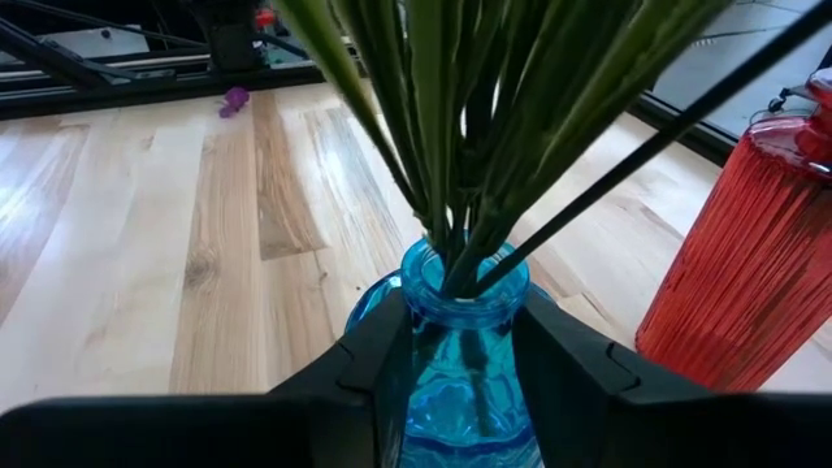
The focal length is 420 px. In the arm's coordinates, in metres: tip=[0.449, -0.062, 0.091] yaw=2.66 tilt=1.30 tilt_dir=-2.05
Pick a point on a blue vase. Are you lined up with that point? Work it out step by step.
Blue vase: at (464, 377)
Where the gripper would land if lowered straight down: below the picture
Gap right in the picture ≈ -0.001 m
Gap up in the picture ≈ -0.018 m (measured in the arm's xy plane; from this camera angle, the point appears above the landing spot)
Picture right, in the arm's axes = (cos(yaw), sin(yaw)) = (cos(2.66), sin(2.66)) = (-0.886, 0.463)
Picture up, in the arm's axes = (-sin(yaw), cos(yaw)) = (-0.463, -0.886)
Move = gap right * picture right + gap up * picture up = -0.001 * (-0.886, 0.463) + (-0.018) * (-0.463, -0.886) = (0.009, 0.015) m
Target = tip + move = (0.449, -0.062) + (0.009, 0.015) = (0.458, -0.047) m
Length of the move = sqrt(0.009^2 + 0.015^2) = 0.017 m
Lined up (within 0.02 m)? 0.017 < 0.02, so yes
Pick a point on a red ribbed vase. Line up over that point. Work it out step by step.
Red ribbed vase: at (762, 260)
Where the gripper would land if lowered straight down: below the picture
Gap right in the picture ≈ 0.103 m
Gap up in the picture ≈ 0.031 m
Picture right, in the arm's axes = (cos(yaw), sin(yaw)) = (cos(2.66), sin(2.66)) = (-0.886, 0.463)
Picture up, in the arm's axes = (-sin(yaw), cos(yaw)) = (-0.463, -0.886)
Move = gap right * picture right + gap up * picture up = 0.103 * (-0.886, 0.463) + 0.031 * (-0.463, -0.886) = (-0.106, 0.020) m
Target = tip + move = (0.449, -0.062) + (-0.106, 0.020) = (0.343, -0.042) m
Length of the move = sqrt((-0.106)^2 + 0.020^2) = 0.108 m
Lined up before moving (within 0.02 m)? 0.108 >= 0.02, so no
